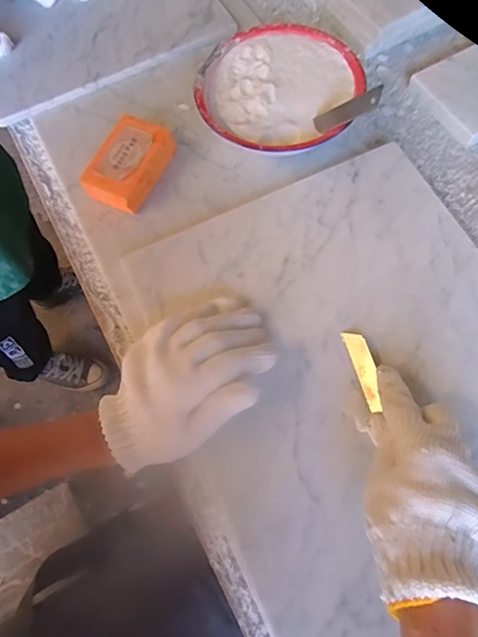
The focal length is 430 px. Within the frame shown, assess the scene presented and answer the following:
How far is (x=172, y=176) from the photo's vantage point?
0.468m

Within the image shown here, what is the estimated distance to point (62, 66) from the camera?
1.729 ft

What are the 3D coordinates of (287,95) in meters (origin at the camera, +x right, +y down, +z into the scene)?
(0.051, -0.233, 0.453)

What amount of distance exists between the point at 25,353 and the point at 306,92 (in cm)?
87.6

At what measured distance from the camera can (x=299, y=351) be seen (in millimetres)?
376

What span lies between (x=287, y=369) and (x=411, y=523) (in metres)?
0.148

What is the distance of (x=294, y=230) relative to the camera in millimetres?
420

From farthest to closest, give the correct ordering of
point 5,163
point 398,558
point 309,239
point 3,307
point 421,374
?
1. point 3,307
2. point 5,163
3. point 309,239
4. point 421,374
5. point 398,558

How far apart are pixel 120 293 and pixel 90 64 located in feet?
1.029

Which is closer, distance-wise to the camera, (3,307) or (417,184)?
(417,184)

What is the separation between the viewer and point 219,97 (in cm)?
45.8

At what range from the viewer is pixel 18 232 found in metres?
0.748

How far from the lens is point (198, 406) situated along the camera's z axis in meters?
0.324

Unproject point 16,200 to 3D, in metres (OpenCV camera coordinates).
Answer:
(-0.367, -0.195, 0.715)

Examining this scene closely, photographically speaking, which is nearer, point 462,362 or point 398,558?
point 398,558

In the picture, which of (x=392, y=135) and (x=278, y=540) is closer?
(x=278, y=540)

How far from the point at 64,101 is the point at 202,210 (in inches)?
9.00

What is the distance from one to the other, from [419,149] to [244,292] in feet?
0.879

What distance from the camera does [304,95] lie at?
1.486ft

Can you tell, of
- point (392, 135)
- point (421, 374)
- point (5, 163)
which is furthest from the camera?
point (5, 163)

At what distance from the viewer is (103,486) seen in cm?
53.0

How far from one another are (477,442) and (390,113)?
37.0 cm

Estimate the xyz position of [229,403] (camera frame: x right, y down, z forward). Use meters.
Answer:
(-0.007, 0.064, 0.327)
